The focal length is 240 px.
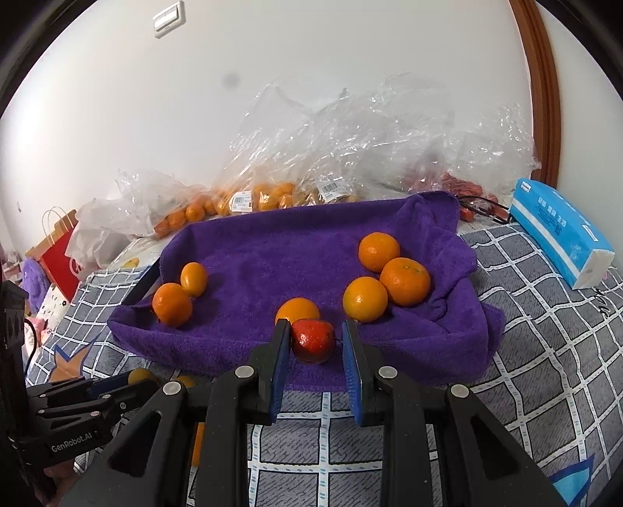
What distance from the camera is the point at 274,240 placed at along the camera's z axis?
1.006 ft

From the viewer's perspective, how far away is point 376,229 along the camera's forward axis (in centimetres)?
27.7

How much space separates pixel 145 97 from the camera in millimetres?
350

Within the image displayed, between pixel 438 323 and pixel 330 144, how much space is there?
0.977ft

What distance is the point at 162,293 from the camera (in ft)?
0.620

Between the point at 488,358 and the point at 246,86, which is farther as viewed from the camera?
the point at 246,86

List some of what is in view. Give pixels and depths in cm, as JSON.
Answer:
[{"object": "orange", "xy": [298, 310], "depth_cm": 16.8}, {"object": "red fruit", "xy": [313, 340], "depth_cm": 11.1}]

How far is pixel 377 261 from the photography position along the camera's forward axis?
212 mm

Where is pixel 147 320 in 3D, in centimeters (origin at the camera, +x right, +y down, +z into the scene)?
(-18.5, 6.0, 21.2)

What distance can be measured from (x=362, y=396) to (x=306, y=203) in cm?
31.6

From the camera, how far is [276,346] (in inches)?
3.70

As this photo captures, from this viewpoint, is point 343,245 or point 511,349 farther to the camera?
point 343,245

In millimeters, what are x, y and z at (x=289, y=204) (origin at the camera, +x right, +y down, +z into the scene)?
(-41, -98, 373)

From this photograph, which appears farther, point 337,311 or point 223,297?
point 223,297

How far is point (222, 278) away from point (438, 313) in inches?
8.75

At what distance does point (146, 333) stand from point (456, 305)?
24.6 cm

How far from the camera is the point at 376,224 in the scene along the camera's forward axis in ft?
0.921

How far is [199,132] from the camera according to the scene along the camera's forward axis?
1.348 feet
